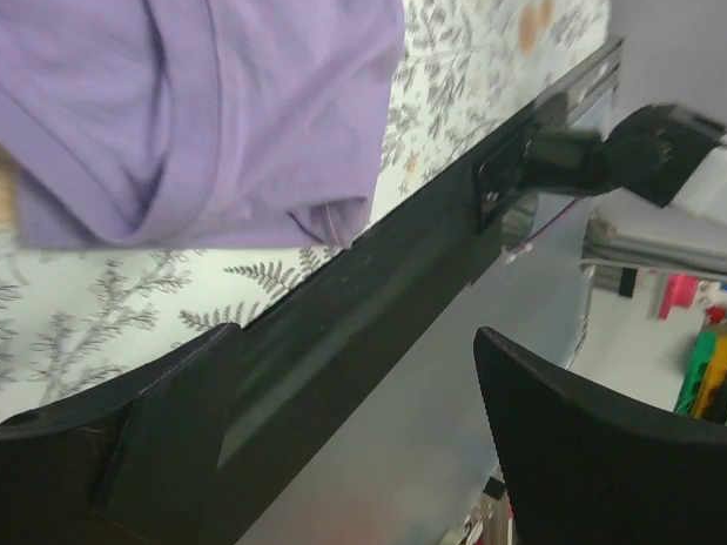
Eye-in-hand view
Q1. Between the surface at (290,207) and the surface at (412,204), which is at greater depth?
A1. The surface at (412,204).

Q2. I wonder if the dark rail at pixel (379,300) is further away from the camera than the surface at (546,79).
A2. Nope.

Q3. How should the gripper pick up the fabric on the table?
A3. Pinch it gently by an edge or corner.

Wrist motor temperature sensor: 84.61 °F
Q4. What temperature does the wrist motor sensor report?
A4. 84.61 °F

Q5. When you look at this photo, can you tell me which of the two, the hem at pixel (203,135) or the surface at (586,86), is positioned farther away from the camera that took it?
A5. The surface at (586,86).

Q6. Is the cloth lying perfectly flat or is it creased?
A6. Creased and folded over.

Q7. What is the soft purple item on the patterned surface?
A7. A piece of cloth.

